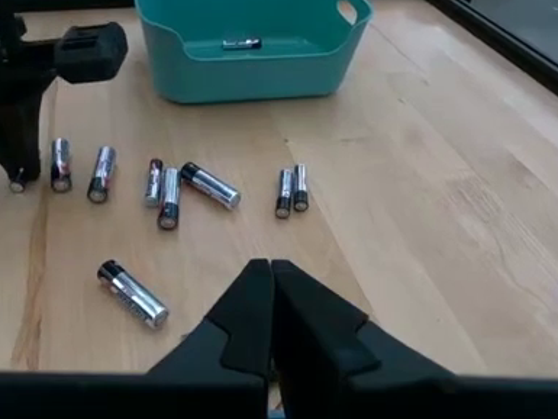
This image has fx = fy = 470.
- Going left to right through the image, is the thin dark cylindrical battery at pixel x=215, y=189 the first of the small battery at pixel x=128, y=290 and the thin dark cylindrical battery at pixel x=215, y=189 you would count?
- No
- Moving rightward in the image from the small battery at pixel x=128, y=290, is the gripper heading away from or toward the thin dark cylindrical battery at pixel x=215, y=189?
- Toward
